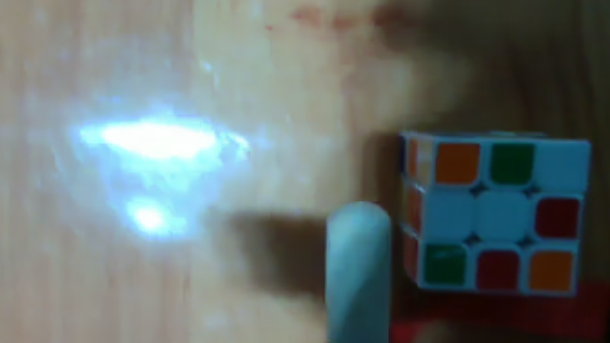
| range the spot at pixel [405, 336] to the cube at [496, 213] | 8.4 cm. |
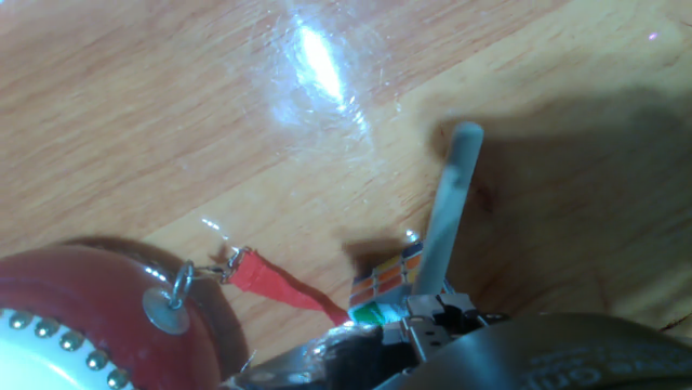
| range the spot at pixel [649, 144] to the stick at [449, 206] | 14.8 cm. |
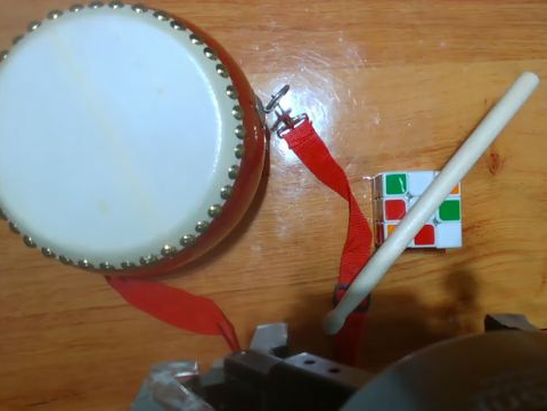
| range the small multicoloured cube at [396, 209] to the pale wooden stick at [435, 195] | 3.0 cm. |
